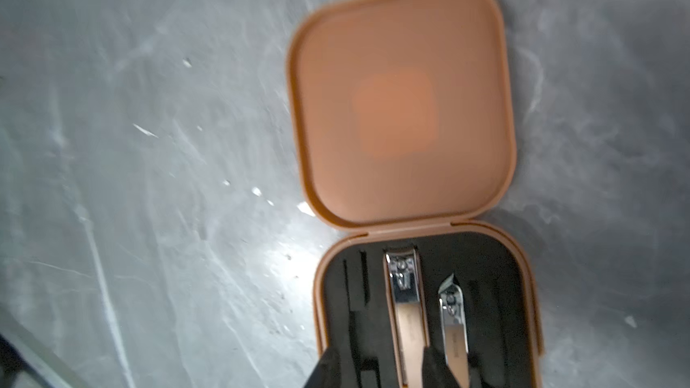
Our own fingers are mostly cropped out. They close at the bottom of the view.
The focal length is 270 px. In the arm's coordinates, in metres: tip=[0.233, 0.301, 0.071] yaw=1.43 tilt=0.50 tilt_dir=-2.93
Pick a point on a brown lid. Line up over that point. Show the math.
Brown lid: at (399, 77)
Where the gripper would land: (385, 316)
Error right in the image ≈ 0.006 m
Error up in the image ≈ 0.112 m
Image right, in the arm's axes = (cos(yaw), sin(yaw)) = (cos(1.43), sin(1.43)) = (0.140, 0.990)
Image up, in the arm's axes = (-sin(yaw), cos(yaw)) = (-0.990, 0.140)
Move = error right · image right + error up · image up = 0.006 · (0.140, 0.990) + 0.112 · (-0.990, 0.140) = (-0.110, 0.022) m
New position = tip + move = (0.233, 0.301) + (-0.110, 0.022) = (0.123, 0.323) m
Length of the move = √((-0.110)² + 0.022²) = 0.112 m
Lined up before moving (within 0.02 m)? 0.112 ≥ 0.02, so no
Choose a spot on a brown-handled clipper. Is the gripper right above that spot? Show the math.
Brown-handled clipper: at (402, 261)
Where the gripper would land: (385, 316)
Error right in the image ≈ 0.008 m
Error up in the image ≈ 0.026 m
Image right, in the arm's axes = (cos(yaw), sin(yaw)) = (cos(1.43), sin(1.43)) = (0.140, 0.990)
Image up, in the arm's axes = (-sin(yaw), cos(yaw)) = (-0.990, 0.140)
Move = error right · image right + error up · image up = 0.008 · (0.140, 0.990) + 0.026 · (-0.990, 0.140) = (-0.025, 0.012) m
New position = tip + move = (0.233, 0.301) + (-0.025, 0.012) = (0.208, 0.313) m
Length of the move = √((-0.025)² + 0.012²) = 0.028 m
Lined up (within 0.02 m)? 0.028 ≥ 0.02, so no
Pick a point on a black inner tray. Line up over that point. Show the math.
Black inner tray: at (470, 254)
Where the gripper would land: (385, 316)
Error right in the image ≈ 0.041 m
Error up in the image ≈ 0.031 m
Image right, in the arm's axes = (cos(yaw), sin(yaw)) = (cos(1.43), sin(1.43)) = (0.140, 0.990)
Image up, in the arm's axes = (-sin(yaw), cos(yaw)) = (-0.990, 0.140)
Move = error right · image right + error up · image up = 0.041 · (0.140, 0.990) + 0.031 · (-0.990, 0.140) = (-0.025, 0.045) m
New position = tip + move = (0.233, 0.301) + (-0.025, 0.045) = (0.208, 0.346) m
Length of the move = √((-0.025)² + 0.045²) = 0.051 m
Lined up before moving (within 0.02 m)? 0.051 ≥ 0.02, so no
